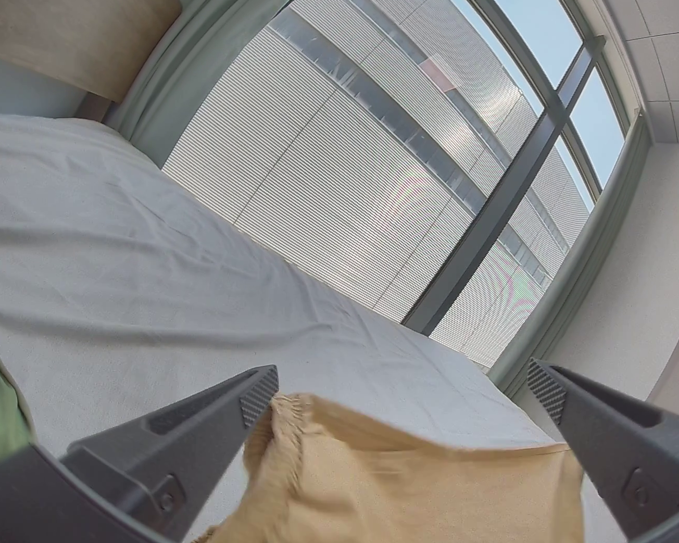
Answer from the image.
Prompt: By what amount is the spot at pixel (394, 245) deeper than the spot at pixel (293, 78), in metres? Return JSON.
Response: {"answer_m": 0.363}

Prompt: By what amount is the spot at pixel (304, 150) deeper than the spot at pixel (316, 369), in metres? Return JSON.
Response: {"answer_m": 0.527}

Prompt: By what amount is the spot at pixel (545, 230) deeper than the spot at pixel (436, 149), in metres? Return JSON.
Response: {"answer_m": 0.240}

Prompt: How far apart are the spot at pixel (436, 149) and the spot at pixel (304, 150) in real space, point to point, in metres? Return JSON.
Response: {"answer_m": 0.625}

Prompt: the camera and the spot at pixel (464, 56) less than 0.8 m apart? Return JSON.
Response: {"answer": false}

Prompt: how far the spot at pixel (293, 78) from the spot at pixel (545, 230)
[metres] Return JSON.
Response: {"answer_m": 1.666}

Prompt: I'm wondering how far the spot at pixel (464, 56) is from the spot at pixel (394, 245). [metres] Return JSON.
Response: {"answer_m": 1.055}

